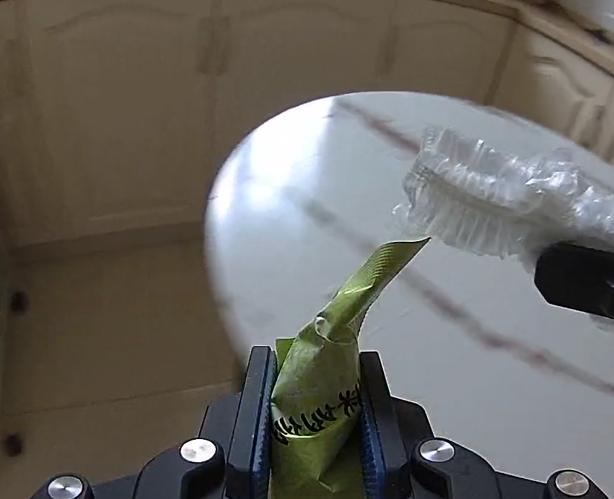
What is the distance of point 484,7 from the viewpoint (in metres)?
1.043

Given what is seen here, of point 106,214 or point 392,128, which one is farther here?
point 106,214

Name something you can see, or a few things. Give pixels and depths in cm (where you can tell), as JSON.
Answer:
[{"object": "round marble table", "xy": [310, 195], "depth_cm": 37.9}, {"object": "green snack wrapper", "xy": [319, 400], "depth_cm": 9.4}, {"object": "plastic wrap", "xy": [513, 195]}]

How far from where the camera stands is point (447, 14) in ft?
3.362

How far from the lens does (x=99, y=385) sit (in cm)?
98.7

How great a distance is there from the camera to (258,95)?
1018 mm

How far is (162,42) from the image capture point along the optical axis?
0.854 meters

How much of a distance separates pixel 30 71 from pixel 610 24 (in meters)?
1.891

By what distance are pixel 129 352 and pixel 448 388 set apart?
98.2cm

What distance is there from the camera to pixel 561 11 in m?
1.463

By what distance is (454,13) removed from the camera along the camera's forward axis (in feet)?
3.381

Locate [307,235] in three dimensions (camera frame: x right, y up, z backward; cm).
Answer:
(0.1, 1.0, -34.1)

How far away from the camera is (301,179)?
0.394 meters

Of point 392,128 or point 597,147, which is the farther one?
point 597,147

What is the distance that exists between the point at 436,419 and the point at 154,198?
1013mm

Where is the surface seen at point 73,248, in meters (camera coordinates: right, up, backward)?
(-0.637, 0.005, -1.157)

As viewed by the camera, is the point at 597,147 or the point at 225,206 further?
the point at 597,147

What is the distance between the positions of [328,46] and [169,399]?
88.4 centimetres
